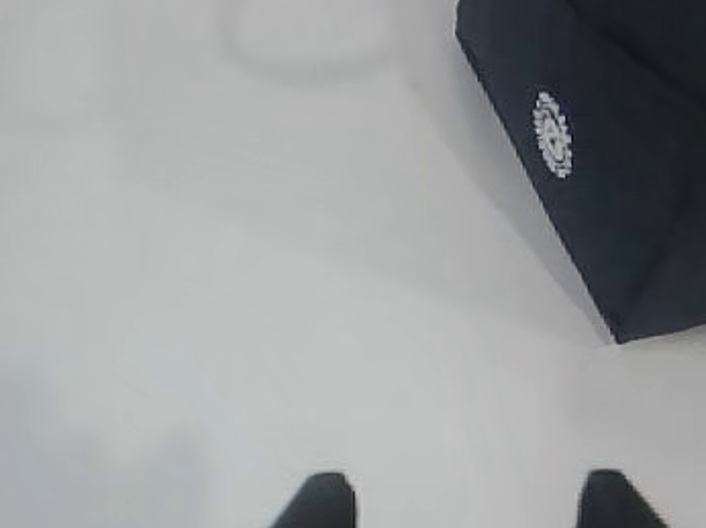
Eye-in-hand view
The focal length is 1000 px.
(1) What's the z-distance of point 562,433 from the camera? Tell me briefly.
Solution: The estimated depth of point 562,433 from the camera is 37.8 centimetres.
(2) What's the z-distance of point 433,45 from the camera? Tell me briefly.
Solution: The estimated depth of point 433,45 from the camera is 51.5 centimetres.
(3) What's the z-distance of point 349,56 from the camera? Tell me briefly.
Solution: The estimated depth of point 349,56 from the camera is 51.4 centimetres.
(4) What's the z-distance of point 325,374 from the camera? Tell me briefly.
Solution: The estimated depth of point 325,374 from the camera is 40.1 centimetres.
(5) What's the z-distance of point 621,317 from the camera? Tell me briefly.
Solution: The estimated depth of point 621,317 from the camera is 38.7 centimetres.
